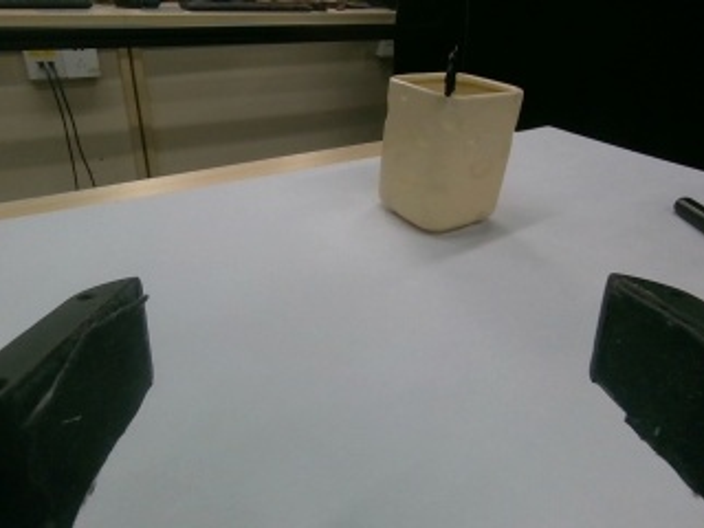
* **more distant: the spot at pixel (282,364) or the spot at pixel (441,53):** the spot at pixel (441,53)
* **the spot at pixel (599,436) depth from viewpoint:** 22.5 centimetres
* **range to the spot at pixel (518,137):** 65.3 centimetres
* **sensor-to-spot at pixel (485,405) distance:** 23.6 centimetres
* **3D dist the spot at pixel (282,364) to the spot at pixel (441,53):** 133.8 centimetres
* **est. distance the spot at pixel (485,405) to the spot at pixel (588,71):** 106.5 centimetres
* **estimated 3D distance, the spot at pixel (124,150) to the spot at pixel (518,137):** 118.3 centimetres
